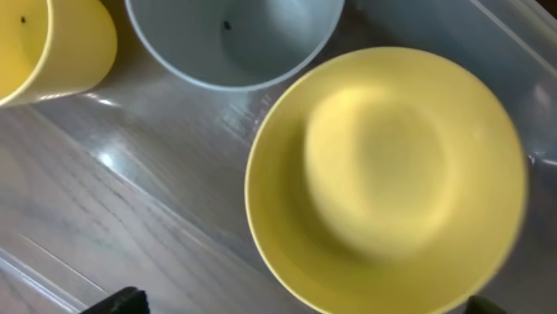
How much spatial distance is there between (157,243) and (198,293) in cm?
4.0

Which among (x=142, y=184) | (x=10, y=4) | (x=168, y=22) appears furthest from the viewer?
(x=142, y=184)

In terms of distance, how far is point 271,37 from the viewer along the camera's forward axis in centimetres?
23.4

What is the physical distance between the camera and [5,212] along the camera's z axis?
257mm

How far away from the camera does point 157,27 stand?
162 millimetres

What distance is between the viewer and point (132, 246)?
256 millimetres

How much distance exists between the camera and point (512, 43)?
228 mm

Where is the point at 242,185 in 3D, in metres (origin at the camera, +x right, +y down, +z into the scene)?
(-0.021, 0.017, 0.247)

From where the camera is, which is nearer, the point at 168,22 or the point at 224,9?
the point at 168,22

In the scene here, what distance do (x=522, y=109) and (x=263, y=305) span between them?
7.71 inches

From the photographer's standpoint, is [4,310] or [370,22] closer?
[370,22]

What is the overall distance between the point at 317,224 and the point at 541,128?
14.4 cm

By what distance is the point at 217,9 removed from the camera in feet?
0.76

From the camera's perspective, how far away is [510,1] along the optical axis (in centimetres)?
22.5

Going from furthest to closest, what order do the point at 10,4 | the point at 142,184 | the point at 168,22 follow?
the point at 142,184 → the point at 10,4 → the point at 168,22

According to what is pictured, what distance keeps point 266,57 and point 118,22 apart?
8.5 centimetres

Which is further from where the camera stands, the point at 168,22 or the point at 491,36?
the point at 491,36

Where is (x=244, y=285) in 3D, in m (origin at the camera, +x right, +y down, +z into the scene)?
(-0.021, 0.081, 0.256)

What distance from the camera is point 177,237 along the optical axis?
254 millimetres

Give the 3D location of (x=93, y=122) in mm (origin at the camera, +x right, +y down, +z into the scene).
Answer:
(-108, -20, 247)

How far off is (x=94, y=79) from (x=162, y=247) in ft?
0.34

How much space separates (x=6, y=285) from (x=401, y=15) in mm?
291

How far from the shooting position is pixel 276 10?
9.16 inches
